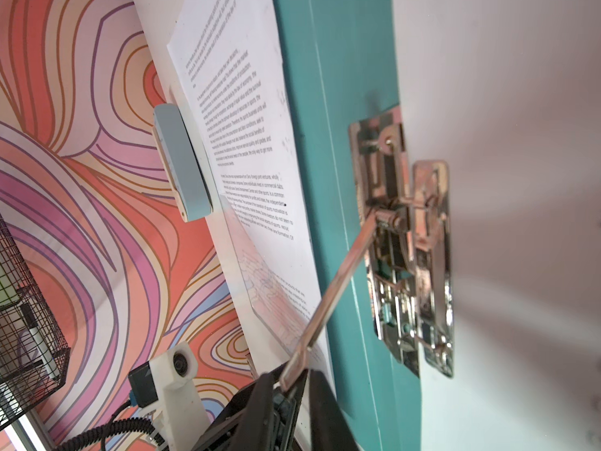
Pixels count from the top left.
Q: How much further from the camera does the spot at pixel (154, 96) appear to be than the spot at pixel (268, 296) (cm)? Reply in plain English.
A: It's 20.6 cm deeper.
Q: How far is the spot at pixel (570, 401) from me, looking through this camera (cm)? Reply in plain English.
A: I'd estimate 7.0 cm.
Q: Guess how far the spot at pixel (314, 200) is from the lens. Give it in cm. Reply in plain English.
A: The spot at pixel (314, 200) sits about 14.3 cm away.
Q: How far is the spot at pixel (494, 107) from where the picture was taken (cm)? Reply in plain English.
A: 6.4 cm.
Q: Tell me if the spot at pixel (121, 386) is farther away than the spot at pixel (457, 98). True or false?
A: true
